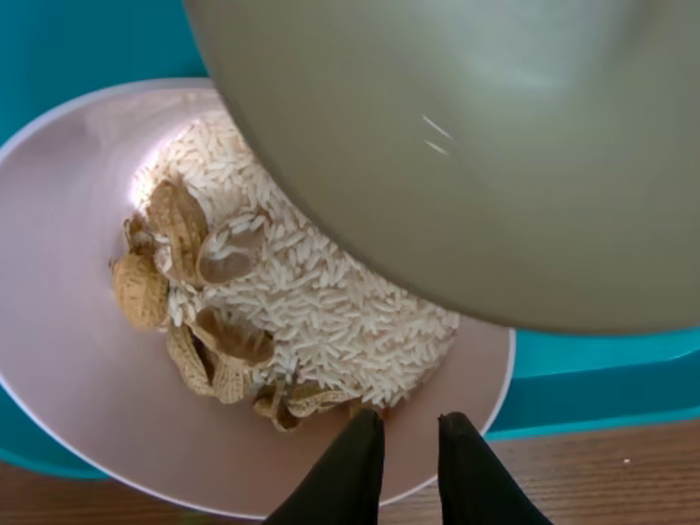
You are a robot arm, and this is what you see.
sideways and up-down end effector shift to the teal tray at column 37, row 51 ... 0.096 meters to the left, then 0.068 meters up
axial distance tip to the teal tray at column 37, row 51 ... 0.061 meters
